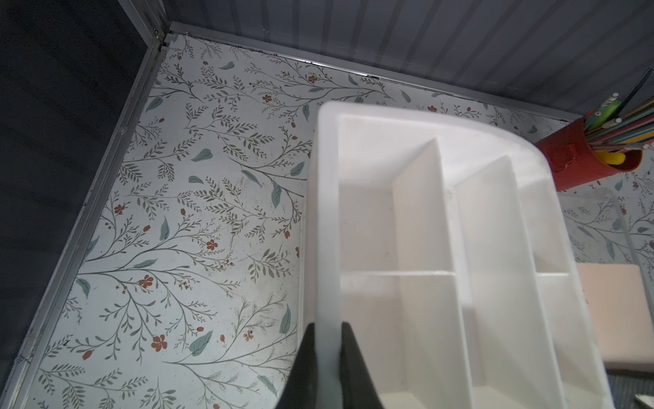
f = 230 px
Query: Which object lies further away from the lens, the organiser at column 323, row 213 or the spot at column 455, row 171?
Result: The spot at column 455, row 171
Query: Figure out the depth difference between the spot at column 316, row 35 and the closer spot at column 73, row 186
(Unit: cm)
Result: 10.2 centimeters
Query: in the picture how much farther away the spot at column 234, row 251 is than the spot at column 447, row 270
(Unit: cm)
Result: 19.5 centimeters
Query: So which is further, the spot at column 588, row 131 or the spot at column 177, row 26?
Result: The spot at column 177, row 26
Query: How much distance lies between the spot at column 447, row 270 and the organiser at column 323, row 213, point to point? (Unit: cm)
Result: 9.1 centimeters
Query: The spot at column 234, row 251 and the spot at column 177, row 26: distance? (Unit: cm)
Result: 42.6 centimeters
